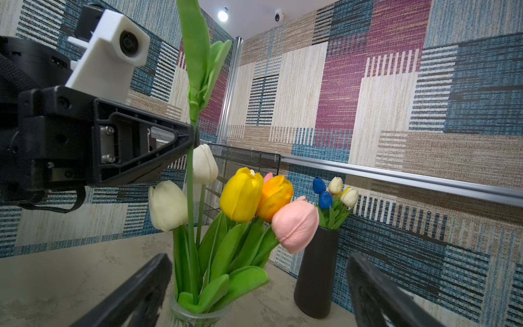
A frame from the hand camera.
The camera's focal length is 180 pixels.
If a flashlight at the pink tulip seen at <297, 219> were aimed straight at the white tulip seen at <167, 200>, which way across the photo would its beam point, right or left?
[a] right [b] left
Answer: b
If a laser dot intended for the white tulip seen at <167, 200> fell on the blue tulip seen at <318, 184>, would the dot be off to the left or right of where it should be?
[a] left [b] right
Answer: b
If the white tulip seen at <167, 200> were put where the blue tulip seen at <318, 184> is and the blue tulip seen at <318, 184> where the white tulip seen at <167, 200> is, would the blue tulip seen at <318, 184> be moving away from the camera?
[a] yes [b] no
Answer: b
